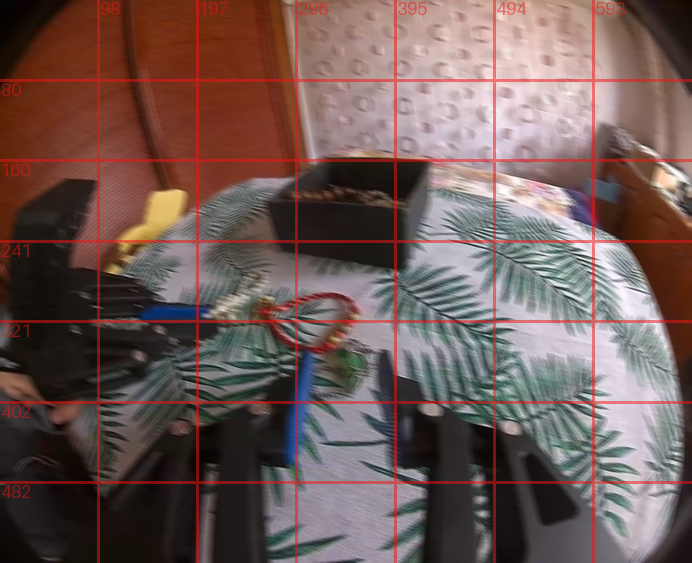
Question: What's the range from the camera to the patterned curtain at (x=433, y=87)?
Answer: In camera coordinates, the patterned curtain at (x=433, y=87) has a depth of 1.403 m.

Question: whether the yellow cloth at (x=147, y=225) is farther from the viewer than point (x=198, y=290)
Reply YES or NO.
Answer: YES.

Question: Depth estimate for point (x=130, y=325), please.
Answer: The depth of point (x=130, y=325) is 0.210 m.

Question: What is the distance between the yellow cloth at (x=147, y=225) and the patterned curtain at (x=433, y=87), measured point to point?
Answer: The distance from the yellow cloth at (x=147, y=225) to the patterned curtain at (x=433, y=87) is 1.925 m.

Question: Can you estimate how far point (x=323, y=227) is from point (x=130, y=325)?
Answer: Taking depth into account, point (x=130, y=325) and point (x=323, y=227) are 0.224 m apart.

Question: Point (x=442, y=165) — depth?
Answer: The z-distance from the camera to point (x=442, y=165) is 1.201 m.

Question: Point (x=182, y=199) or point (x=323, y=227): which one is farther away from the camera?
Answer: Of the pair point (x=182, y=199) and point (x=323, y=227), the one farther out is point (x=182, y=199).

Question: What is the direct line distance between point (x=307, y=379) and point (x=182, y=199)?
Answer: The estimated distance from point (x=182, y=199) to point (x=307, y=379) is 0.712 m.

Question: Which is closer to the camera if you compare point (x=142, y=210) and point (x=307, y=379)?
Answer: Depth-wise, of point (x=142, y=210) and point (x=307, y=379), the nearer is point (x=307, y=379).

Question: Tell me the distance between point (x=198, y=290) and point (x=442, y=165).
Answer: Point (x=198, y=290) and point (x=442, y=165) are 1.335 m apart.

